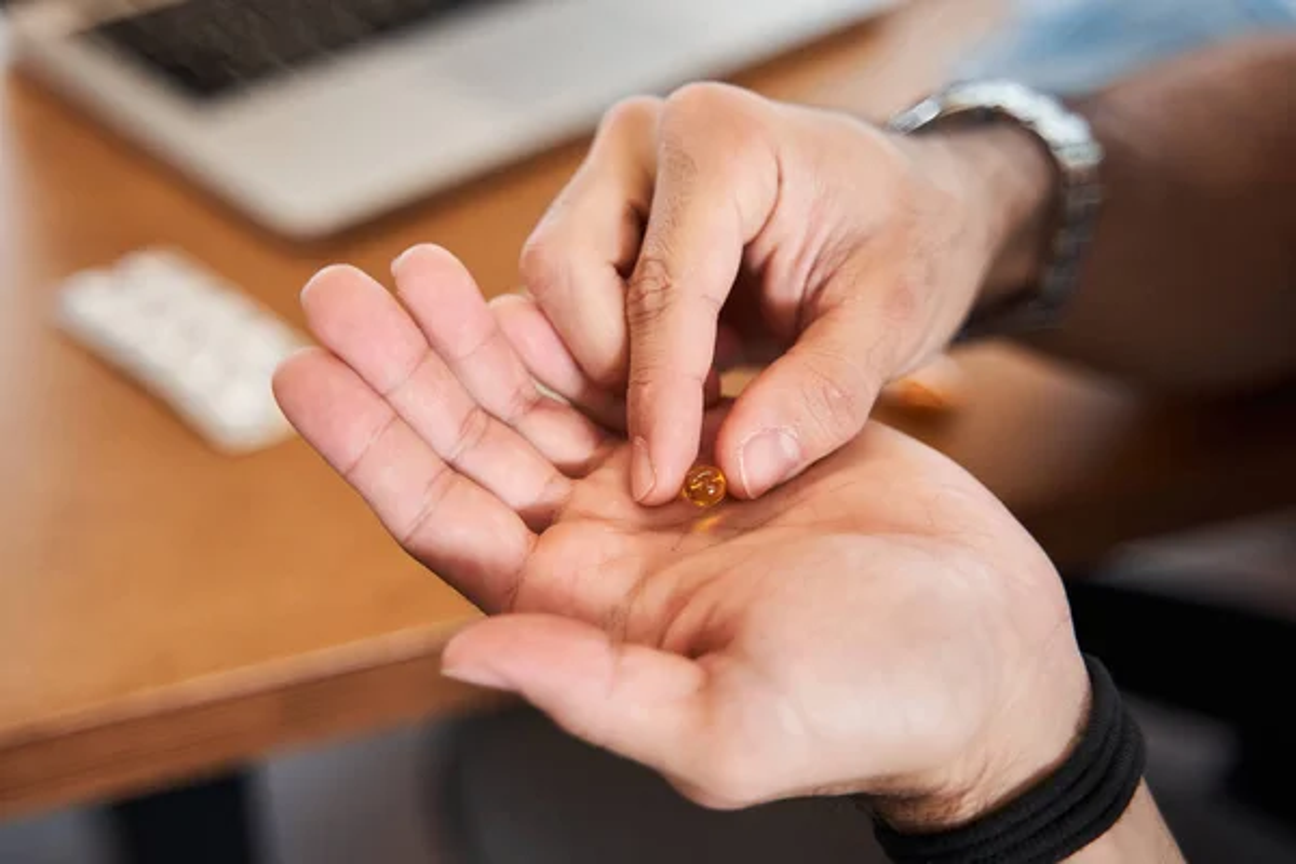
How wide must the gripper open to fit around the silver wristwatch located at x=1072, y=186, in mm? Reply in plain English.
The silver wristwatch located at x=1072, y=186 is approximately 69 mm in width.
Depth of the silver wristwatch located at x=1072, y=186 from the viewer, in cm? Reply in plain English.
The silver wristwatch located at x=1072, y=186 has a depth from the camera of 62.1 cm.
